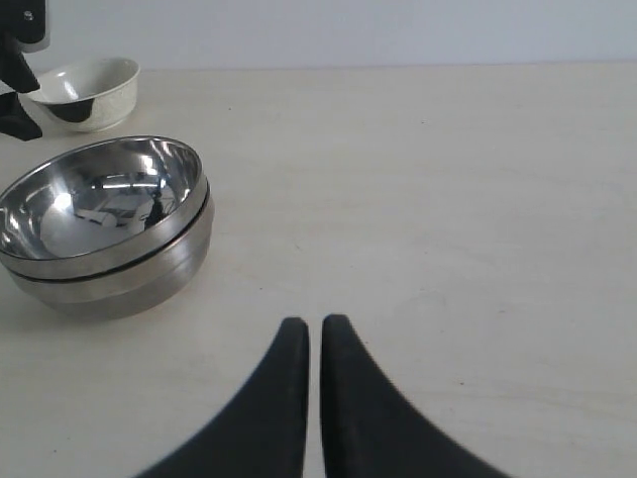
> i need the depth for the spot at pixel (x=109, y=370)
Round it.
About 0.32m.
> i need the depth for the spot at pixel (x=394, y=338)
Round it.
About 0.32m.
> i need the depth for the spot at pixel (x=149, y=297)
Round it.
About 0.33m.
